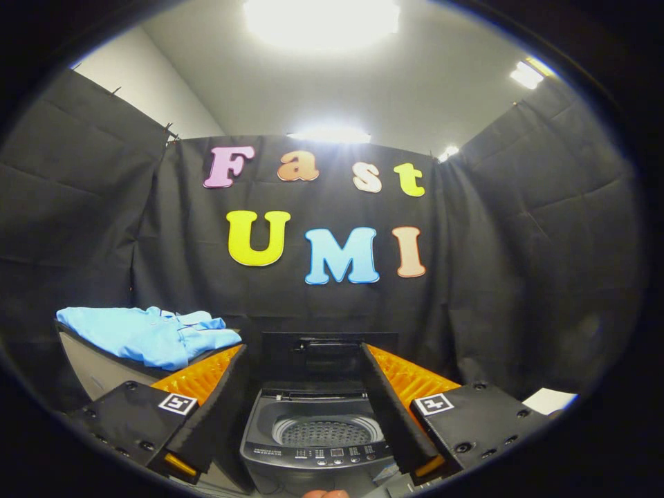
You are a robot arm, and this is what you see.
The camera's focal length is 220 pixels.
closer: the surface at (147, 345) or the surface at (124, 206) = surface at (147, 345)
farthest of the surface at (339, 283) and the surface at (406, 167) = surface at (406, 167)
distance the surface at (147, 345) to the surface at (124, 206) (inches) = 38.6
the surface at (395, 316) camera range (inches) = 40.5
